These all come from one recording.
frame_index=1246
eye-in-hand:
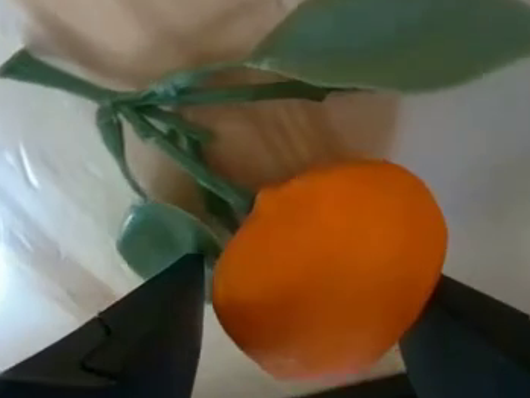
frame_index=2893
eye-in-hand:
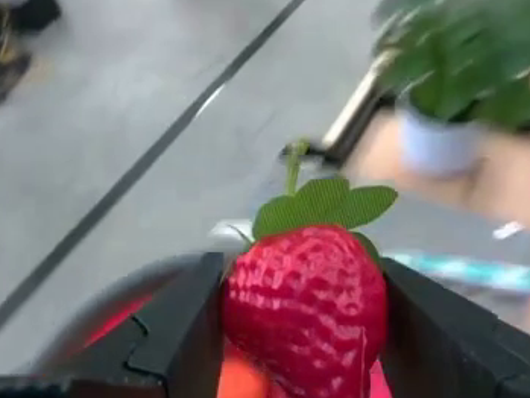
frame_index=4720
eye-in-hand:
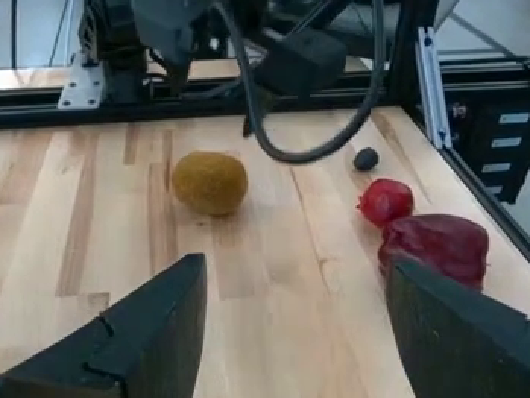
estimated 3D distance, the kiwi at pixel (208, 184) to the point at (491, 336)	39.0 cm.
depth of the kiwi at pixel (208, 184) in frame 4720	44.9 cm.
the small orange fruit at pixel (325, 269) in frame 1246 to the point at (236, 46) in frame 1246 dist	4.2 cm.
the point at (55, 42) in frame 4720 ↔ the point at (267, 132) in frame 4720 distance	284.8 cm.
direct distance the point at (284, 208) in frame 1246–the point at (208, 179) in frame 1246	2.6 cm.
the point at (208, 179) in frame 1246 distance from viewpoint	10.4 cm.
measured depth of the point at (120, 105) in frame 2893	230.8 cm.
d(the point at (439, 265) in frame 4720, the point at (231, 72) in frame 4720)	47.0 cm.
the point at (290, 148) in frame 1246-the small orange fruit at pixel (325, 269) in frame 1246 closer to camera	The small orange fruit at pixel (325, 269) in frame 1246.
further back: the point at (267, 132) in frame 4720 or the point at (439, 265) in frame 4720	The point at (267, 132) in frame 4720.
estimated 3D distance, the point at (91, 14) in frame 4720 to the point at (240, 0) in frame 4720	27.4 cm.
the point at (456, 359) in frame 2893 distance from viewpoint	6.9 cm.
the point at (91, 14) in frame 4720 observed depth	53.6 cm.
